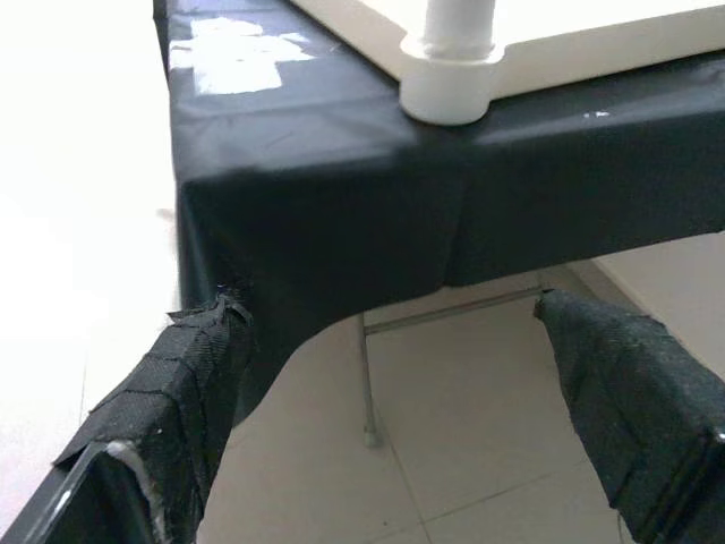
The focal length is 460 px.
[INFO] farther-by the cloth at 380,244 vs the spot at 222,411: 14.5 centimeters
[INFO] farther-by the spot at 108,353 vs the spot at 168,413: 86.9 centimeters
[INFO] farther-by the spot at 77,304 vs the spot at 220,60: 73.3 centimeters
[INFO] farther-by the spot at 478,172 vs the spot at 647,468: 15.3 centimeters
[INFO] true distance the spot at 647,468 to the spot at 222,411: 7.0 centimeters
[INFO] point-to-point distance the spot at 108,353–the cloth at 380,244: 90.2 centimeters
